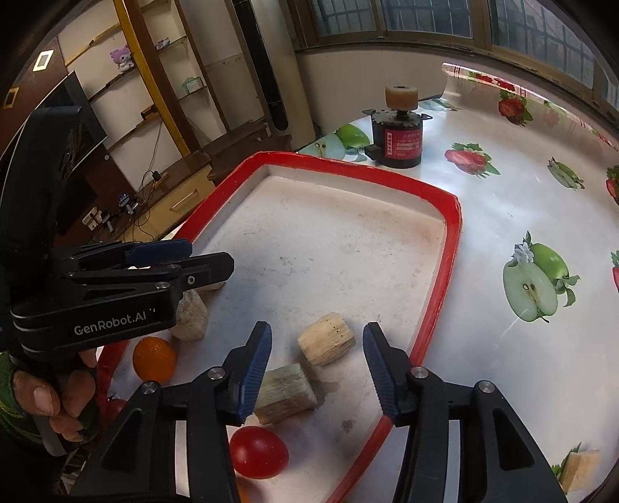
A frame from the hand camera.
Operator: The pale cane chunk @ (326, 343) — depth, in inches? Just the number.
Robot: 4.8
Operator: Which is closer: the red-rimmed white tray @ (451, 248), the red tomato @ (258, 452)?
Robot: red tomato
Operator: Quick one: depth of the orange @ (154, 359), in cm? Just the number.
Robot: 12.5
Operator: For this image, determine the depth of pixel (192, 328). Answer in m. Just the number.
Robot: 0.145
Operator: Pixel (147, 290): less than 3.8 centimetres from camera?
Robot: no
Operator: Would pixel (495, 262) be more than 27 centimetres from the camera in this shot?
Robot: no
